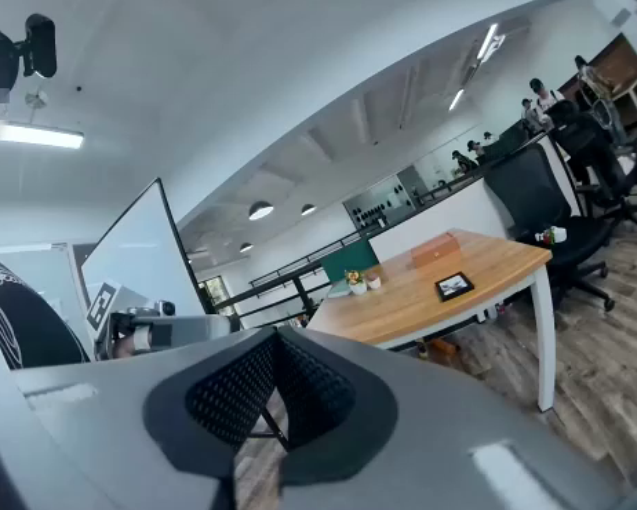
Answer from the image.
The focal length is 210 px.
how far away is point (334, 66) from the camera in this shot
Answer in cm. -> 147.5 cm
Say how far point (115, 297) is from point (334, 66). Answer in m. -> 2.225 m
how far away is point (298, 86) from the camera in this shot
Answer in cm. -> 160.0 cm
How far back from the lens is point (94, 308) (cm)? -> 15.5 cm
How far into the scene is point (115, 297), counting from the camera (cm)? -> 15.5 cm
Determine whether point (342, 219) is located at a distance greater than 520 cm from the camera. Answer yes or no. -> yes
